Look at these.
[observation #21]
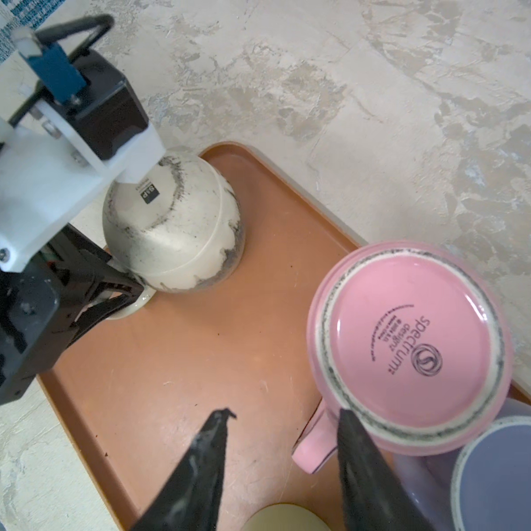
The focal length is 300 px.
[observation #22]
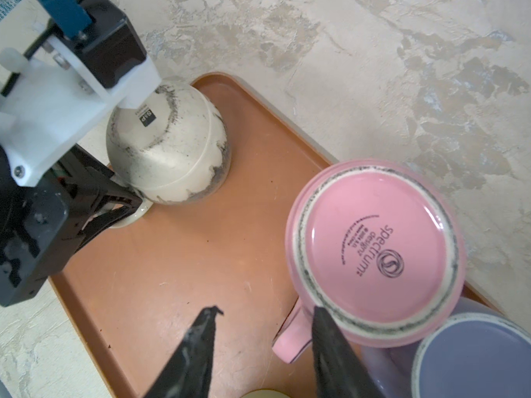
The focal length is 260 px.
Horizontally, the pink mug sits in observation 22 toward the right.
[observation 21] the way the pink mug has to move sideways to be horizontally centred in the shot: left.
